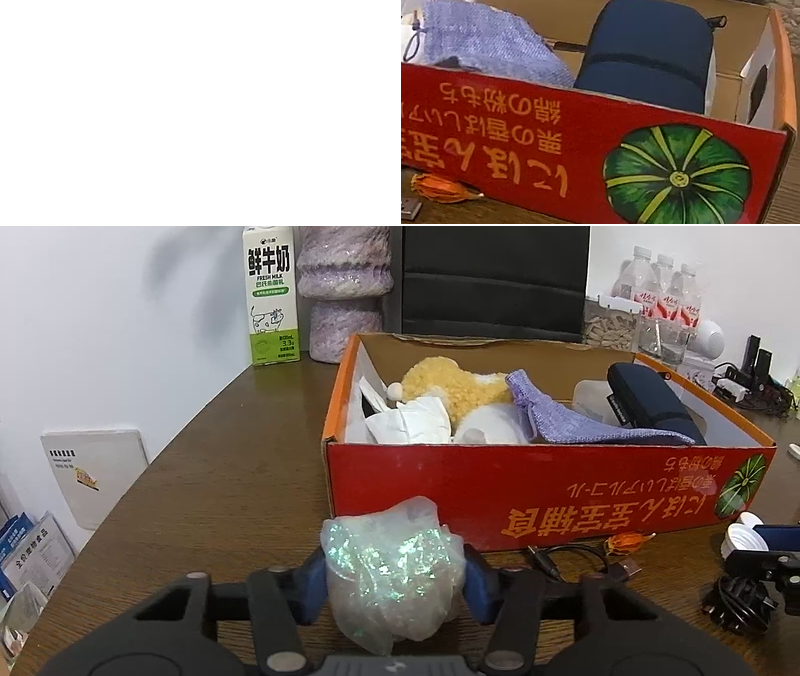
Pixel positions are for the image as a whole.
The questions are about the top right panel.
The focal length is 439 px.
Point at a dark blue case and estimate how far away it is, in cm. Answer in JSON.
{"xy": [649, 57], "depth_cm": 22.6}
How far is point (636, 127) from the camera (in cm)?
16.6
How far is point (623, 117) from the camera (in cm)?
16.5
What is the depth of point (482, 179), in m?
0.212
